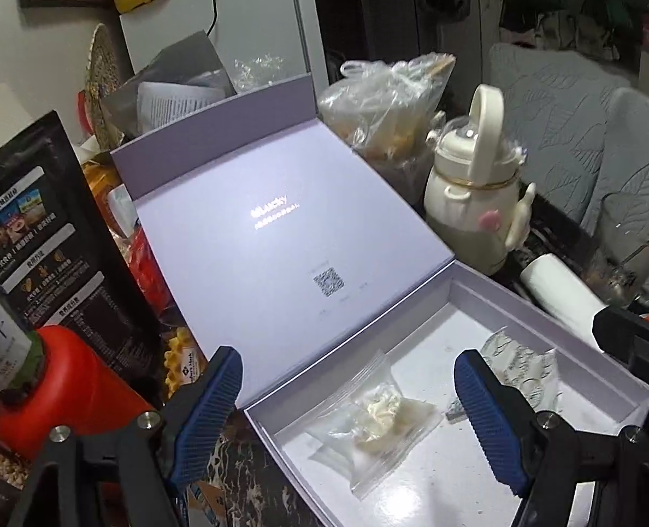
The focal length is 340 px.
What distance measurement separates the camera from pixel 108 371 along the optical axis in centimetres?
18.7

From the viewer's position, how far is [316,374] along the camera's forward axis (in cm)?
24.1

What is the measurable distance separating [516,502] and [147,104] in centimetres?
58.0

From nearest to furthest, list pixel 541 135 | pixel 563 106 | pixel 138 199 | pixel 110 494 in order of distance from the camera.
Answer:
pixel 110 494
pixel 138 199
pixel 563 106
pixel 541 135

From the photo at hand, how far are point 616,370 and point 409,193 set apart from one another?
31.2 cm

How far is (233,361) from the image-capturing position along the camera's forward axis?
4.36 inches

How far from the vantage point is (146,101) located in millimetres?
371

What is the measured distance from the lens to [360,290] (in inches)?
10.42

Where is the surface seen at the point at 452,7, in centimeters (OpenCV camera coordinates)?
(74.1, -155.1, 147.5)

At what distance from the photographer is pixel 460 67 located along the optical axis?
1803mm

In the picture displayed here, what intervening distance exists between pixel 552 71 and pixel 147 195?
0.858 meters

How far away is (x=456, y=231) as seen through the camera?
292 mm

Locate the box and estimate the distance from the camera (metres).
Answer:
(552, 329), 0.219 metres

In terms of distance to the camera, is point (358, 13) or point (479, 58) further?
point (358, 13)

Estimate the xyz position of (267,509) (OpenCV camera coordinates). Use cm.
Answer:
(-4.7, 18.7, 20.3)

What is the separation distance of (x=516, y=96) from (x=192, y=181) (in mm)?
793

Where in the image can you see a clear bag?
[374, 416]

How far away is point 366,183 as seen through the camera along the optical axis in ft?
1.040

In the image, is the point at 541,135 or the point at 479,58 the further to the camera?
the point at 479,58
